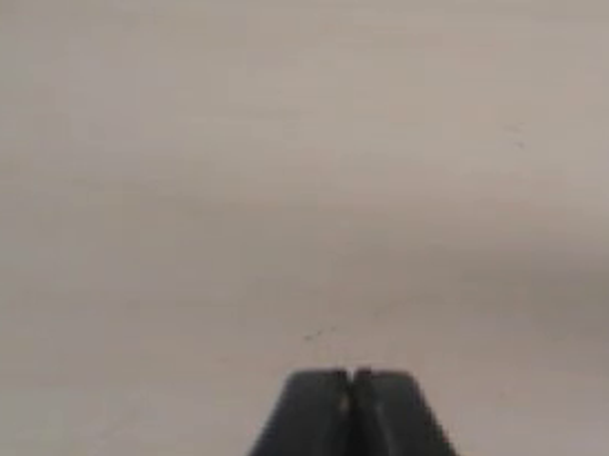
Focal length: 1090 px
[request] How far back from the lens is the point at 207,145?
[A] 47.5 centimetres
[B] 25.6 centimetres
[reply] [A]
[request] Which one is closer up, the point at 301,234 or the point at 336,3?
[A] the point at 301,234
[B] the point at 336,3
[reply] [A]
[request] Distance of the point at 550,325 from camera < 20 centimetres?
[A] No
[B] Yes
[reply] [A]
[request] I need the actual distance from the point at 314,116 to the point at 207,145, not the on-screen one.
[A] 5.2 centimetres
[B] 2.7 centimetres
[reply] [A]
[request] Work out how far the point at 421,181 is from the camera's viewpoint.
[A] 45.6 centimetres
[B] 90.3 centimetres
[C] 11.6 centimetres
[D] 23.0 centimetres
[reply] [A]
[request] Let me know the depth of the point at 258,105.
[A] 26.2 centimetres
[B] 50.1 centimetres
[reply] [B]
[request] If you measured straight from the point at 258,105 to the point at 421,181 with a ruler, what would you get?
[A] 9.1 centimetres
[B] 14.2 centimetres
[C] 34.7 centimetres
[D] 22.2 centimetres
[reply] [A]
